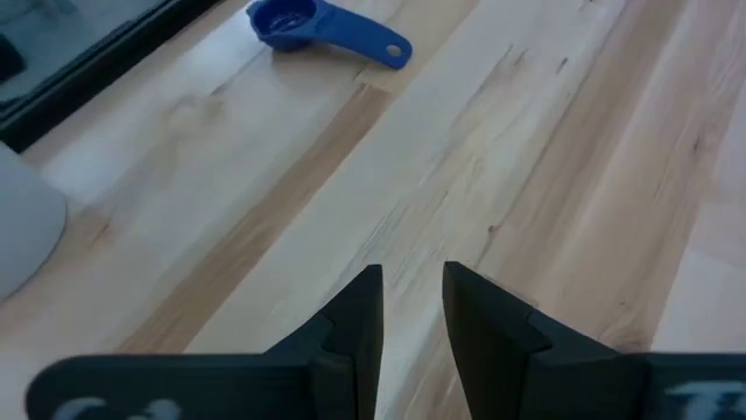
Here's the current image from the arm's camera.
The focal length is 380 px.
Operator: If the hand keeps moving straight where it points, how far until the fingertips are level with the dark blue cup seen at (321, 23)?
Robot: 20.5 centimeters
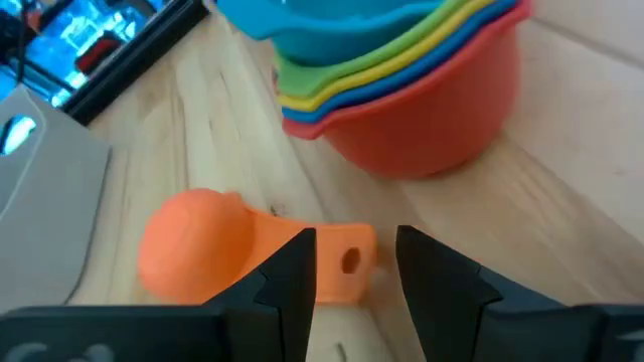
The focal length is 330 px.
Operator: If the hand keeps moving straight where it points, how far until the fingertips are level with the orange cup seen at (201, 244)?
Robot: 2.9 centimeters
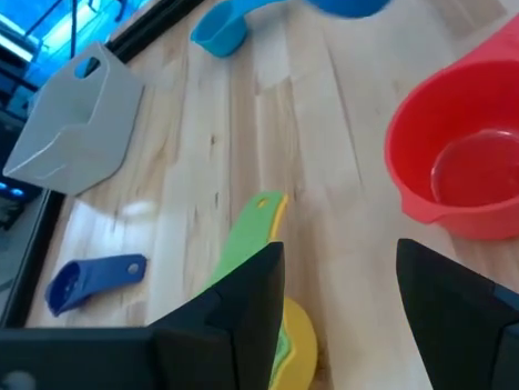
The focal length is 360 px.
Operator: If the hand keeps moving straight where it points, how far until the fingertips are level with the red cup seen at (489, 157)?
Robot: 10.8 centimeters
